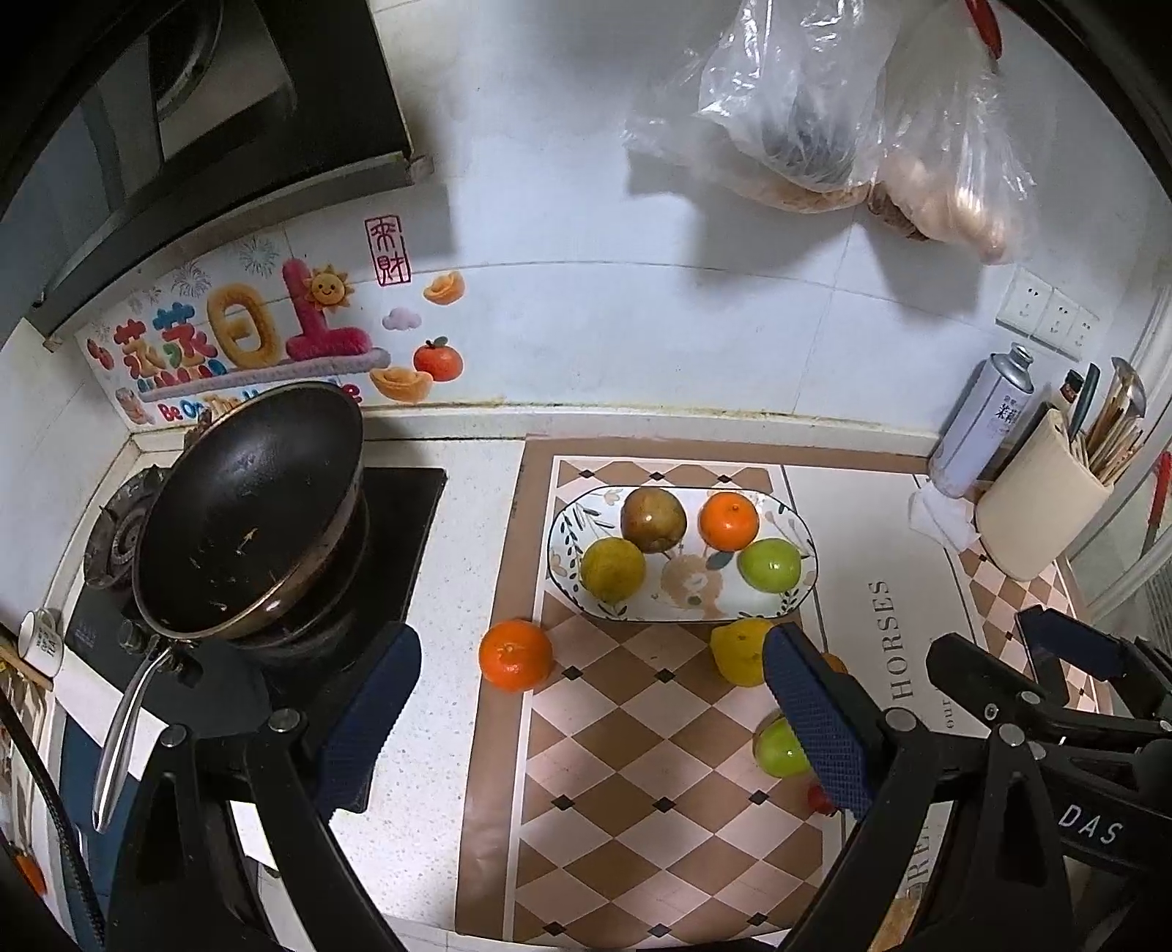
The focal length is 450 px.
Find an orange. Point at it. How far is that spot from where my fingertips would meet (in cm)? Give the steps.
Where the fingertips would meet: at (588, 614), depth: about 13.1 cm
Orange: at (730, 523), depth: about 42.7 cm
Forward = object depth - fingertip depth = 42.7 - 13.1 = 29.6 cm
Right of the fingertips: about 13.9 cm
Down from the fingertips: about -0.9 cm
Distance = sqrt(forward^2 + right^2 + down^2) = sqrt(29.6^2 + 13.9^2 + (-0.9)^2) = 32.7 cm
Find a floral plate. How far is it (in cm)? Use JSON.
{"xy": [694, 583], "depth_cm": 43.4}
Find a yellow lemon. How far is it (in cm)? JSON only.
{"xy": [734, 642], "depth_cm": 34.8}
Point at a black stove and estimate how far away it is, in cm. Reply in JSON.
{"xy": [311, 663], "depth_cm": 37.3}
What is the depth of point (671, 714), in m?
0.36
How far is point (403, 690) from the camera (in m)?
0.10
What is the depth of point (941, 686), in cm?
10.3
